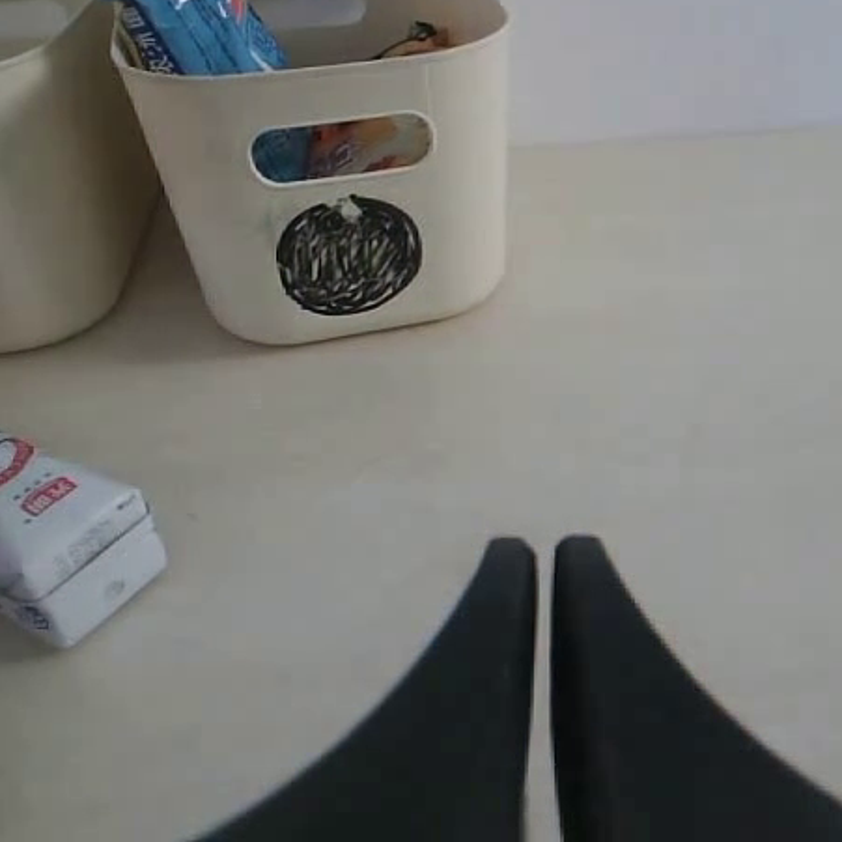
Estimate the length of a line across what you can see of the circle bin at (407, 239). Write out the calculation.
True size ≈ 15.7 cm
Edge pixels: (150, 144), (505, 144)
Apparent size = 505 − 150 = 355 px
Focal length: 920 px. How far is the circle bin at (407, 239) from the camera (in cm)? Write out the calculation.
Depth = focal length × true size ÷ apparent size = 920 × 15.7 ÷ 355 = 40.7 cm
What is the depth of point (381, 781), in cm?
6.6
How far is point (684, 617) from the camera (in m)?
0.33
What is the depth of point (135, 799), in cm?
28.0
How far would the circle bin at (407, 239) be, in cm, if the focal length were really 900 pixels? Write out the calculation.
Depth = focal length × true size ÷ apparent size = 900 × 15.7 ÷ 355 = 39.8 cm
